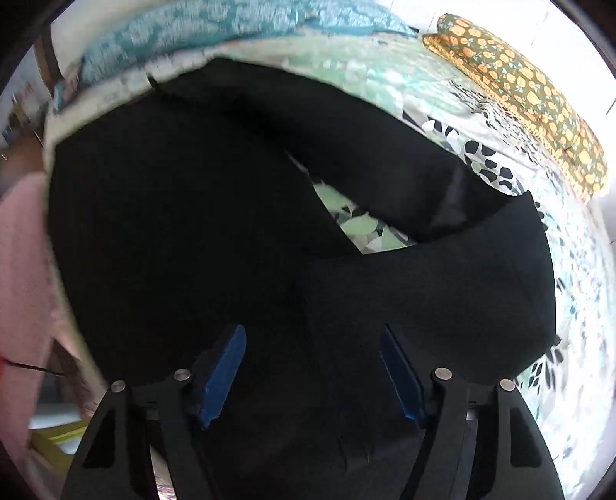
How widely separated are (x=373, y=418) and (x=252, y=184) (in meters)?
0.18

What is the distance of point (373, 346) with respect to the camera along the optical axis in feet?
0.42

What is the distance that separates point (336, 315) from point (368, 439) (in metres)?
0.08

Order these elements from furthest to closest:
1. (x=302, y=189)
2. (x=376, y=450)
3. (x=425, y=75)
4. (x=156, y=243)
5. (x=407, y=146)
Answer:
(x=425, y=75)
(x=407, y=146)
(x=302, y=189)
(x=156, y=243)
(x=376, y=450)

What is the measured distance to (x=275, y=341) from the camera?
12.6 cm

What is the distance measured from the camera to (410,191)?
0.685ft

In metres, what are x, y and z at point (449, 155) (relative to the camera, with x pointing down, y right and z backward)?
(-0.131, 0.190, -0.263)

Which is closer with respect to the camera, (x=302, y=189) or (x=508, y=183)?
(x=302, y=189)

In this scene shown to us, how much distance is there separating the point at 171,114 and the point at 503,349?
41.3 cm

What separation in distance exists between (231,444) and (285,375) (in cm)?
5.4

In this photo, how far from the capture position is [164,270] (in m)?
0.14

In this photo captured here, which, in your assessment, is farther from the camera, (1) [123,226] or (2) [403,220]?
(2) [403,220]

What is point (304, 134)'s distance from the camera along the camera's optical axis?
0.679 feet

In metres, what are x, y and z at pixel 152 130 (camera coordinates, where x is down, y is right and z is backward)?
(-0.140, -0.178, -0.203)

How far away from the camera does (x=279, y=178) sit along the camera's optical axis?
0.18 metres

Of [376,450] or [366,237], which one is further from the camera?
[366,237]

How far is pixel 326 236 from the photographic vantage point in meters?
0.17

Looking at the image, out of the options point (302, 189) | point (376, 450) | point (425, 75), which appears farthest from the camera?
point (425, 75)

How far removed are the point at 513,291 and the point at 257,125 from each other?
292mm

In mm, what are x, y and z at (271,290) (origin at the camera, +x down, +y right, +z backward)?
(24, -22, -140)

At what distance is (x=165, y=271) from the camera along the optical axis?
13.7cm

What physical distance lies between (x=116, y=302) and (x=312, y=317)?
0.14 metres

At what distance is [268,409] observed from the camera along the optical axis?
0.349 ft
